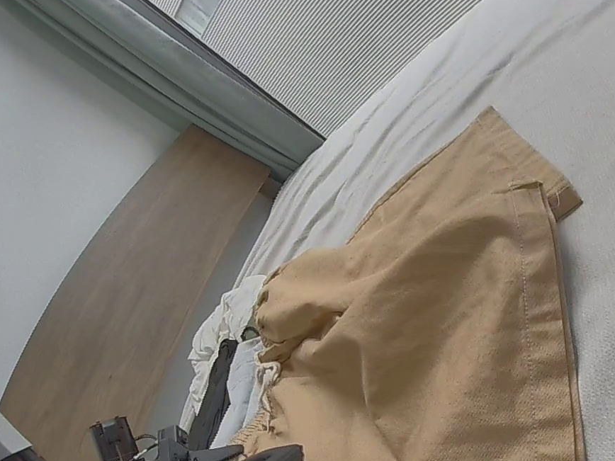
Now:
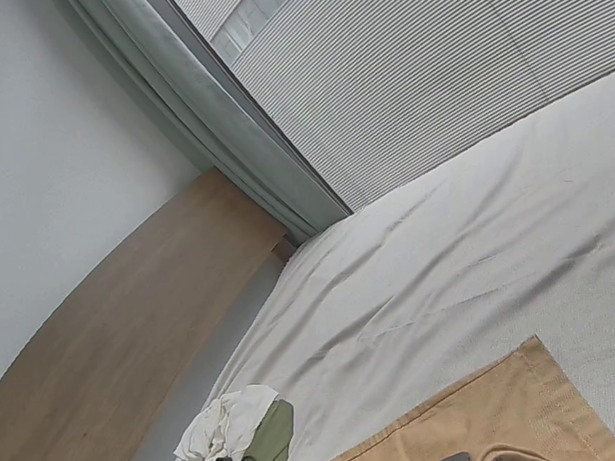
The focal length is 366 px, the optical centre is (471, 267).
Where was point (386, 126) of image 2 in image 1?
[344, 48]
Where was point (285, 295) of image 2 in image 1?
[276, 218]
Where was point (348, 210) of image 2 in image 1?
[323, 137]
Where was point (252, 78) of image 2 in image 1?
[212, 34]
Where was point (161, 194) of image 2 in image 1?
[147, 157]
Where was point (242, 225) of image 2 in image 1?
[227, 170]
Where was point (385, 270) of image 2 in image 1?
[354, 156]
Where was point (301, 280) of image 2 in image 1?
[288, 202]
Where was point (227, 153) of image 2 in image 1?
[201, 107]
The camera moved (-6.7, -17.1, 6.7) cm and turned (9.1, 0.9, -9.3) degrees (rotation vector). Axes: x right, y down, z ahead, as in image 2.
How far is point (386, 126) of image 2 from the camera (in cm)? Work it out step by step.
In image 1: (344, 48)
Lens distortion: too large to triangulate
Estimated depth ≈ 119.7 cm
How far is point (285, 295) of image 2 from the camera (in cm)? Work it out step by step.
In image 1: (276, 218)
Lens distortion: too large to triangulate
Estimated depth ≈ 105.1 cm
